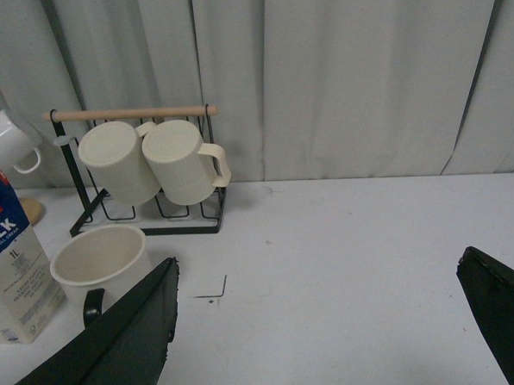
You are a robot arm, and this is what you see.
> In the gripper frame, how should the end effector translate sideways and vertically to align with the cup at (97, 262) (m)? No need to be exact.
0.22 to the left, 0.22 down
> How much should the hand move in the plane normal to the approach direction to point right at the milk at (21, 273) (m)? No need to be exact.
0.27 to the left, 0.19 down
